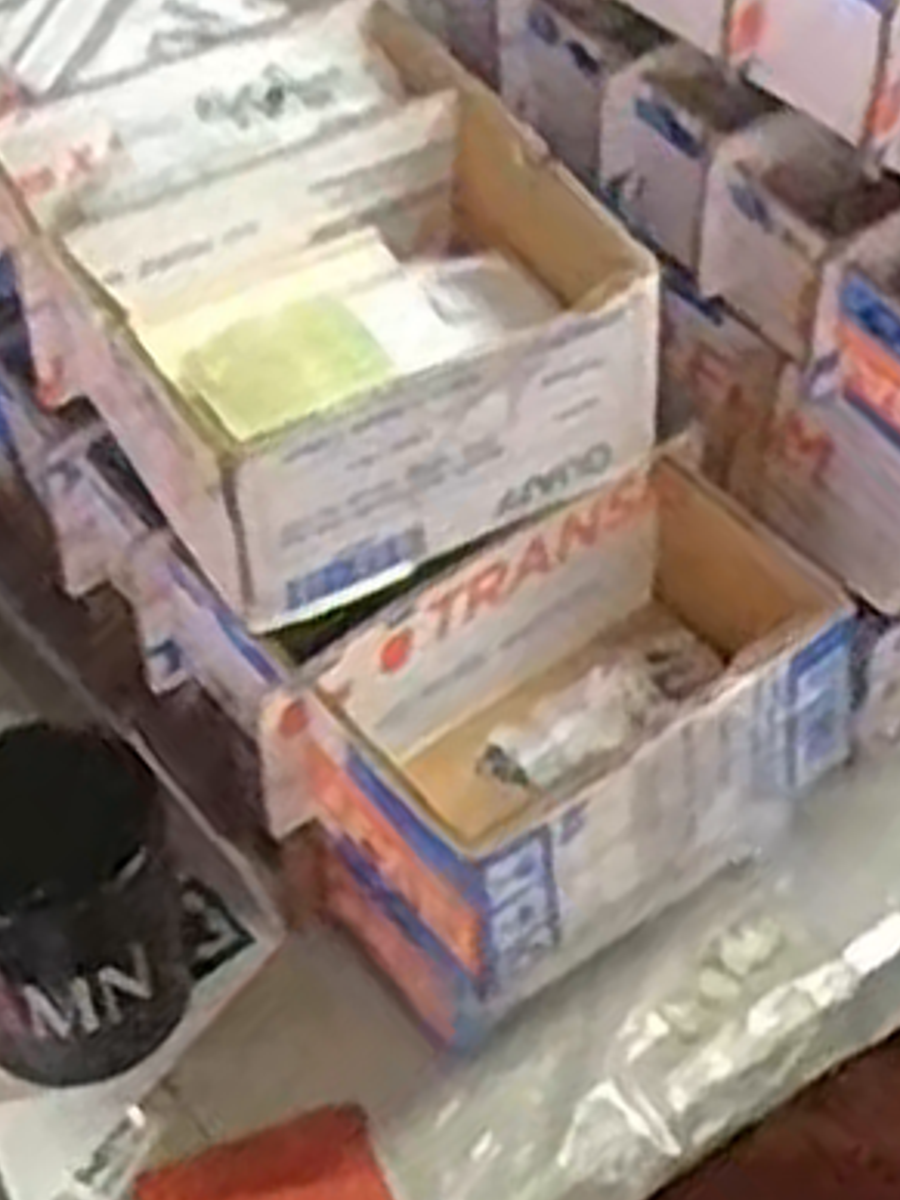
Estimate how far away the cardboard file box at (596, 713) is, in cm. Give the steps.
Edges: (318, 908), (822, 570)
True size ≈ 19.2 cm
Size in pixels = √((822 − 318)² + (908 − 570)²) = 607 px
Focal length ≈ 2200 px
Depth = focal length × true size / size in pixels = 2200 × 19.2 / 607 = 69.6 cm
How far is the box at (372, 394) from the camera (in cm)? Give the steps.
Edges: (171, 529), (610, 214)
True size ≈ 18.0 cm
Size in pixels = √((610 − 171)² + (529 − 214)²) = 540 px
Depth = focal length × true size / size in pixels = 2200 × 18.0 / 540 = 73.3 cm
